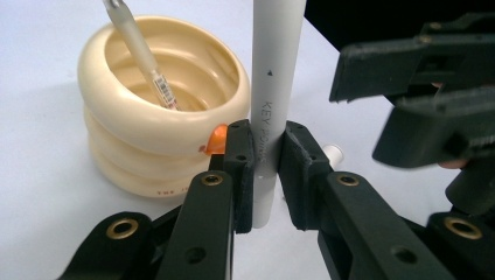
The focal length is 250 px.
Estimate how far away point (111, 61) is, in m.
0.154
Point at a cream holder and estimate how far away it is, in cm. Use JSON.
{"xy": [148, 138], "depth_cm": 12.9}
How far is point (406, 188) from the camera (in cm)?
33.4
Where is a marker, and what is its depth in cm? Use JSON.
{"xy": [120, 21], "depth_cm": 13.8}
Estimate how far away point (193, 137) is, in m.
0.134
